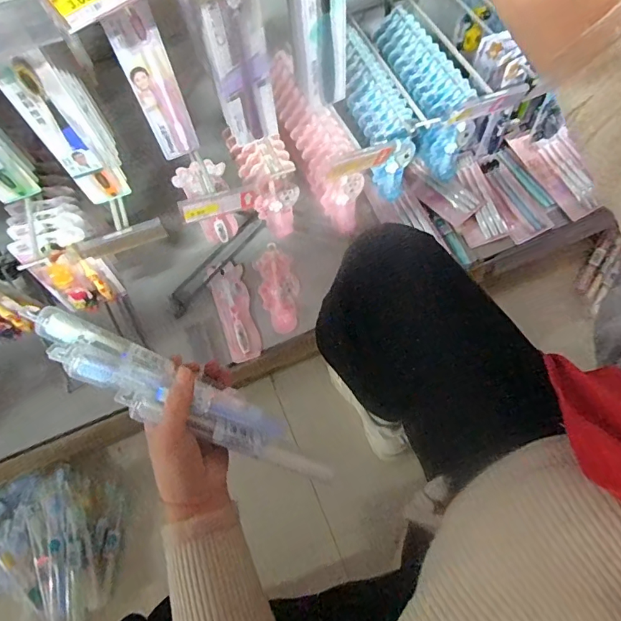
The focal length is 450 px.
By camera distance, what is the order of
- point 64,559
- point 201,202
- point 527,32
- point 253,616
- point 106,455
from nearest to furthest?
point 527,32
point 253,616
point 201,202
point 64,559
point 106,455

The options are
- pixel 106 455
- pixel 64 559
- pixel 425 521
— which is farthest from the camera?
pixel 106 455

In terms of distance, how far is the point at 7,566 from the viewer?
76.8 cm

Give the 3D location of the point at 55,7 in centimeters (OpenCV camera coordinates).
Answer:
(-19.1, -22.7, 33.8)

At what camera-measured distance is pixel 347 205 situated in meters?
0.785

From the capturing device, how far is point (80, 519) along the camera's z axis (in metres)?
0.802

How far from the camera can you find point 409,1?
0.777 meters

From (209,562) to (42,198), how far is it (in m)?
0.577

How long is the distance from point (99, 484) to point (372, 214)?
75.1cm

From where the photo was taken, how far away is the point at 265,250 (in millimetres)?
919

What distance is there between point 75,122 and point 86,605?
759 mm

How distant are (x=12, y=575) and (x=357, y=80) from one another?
102.4 centimetres

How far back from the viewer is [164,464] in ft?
1.212

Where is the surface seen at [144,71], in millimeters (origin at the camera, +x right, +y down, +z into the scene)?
(-173, -250, 472)

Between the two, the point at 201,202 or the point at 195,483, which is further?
the point at 201,202

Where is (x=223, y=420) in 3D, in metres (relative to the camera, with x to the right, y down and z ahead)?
(-0.079, 0.099, 0.406)

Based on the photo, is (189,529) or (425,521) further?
(425,521)

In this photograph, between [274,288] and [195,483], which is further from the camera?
[274,288]

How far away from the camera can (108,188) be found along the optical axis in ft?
1.807

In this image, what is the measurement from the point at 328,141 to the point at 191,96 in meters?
0.364

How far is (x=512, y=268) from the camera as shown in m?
0.886

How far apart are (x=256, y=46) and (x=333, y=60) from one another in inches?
3.81

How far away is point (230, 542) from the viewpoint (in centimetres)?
37.2
